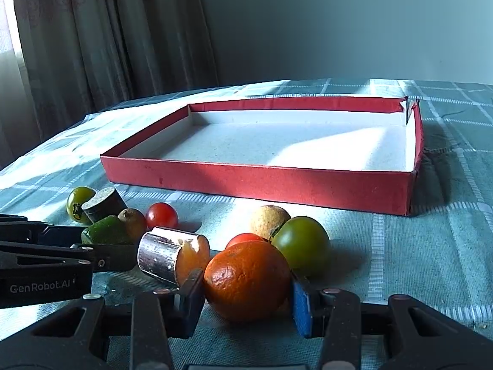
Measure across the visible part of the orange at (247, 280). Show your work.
True span ≈ 3.2 cm
Opposite edges: (238, 243), (257, 319)
Span in pixels = √((257 - 238)² + (319 - 243)²) = 78 px
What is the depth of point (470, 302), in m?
0.130
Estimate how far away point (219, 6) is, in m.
1.206
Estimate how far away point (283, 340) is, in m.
0.140
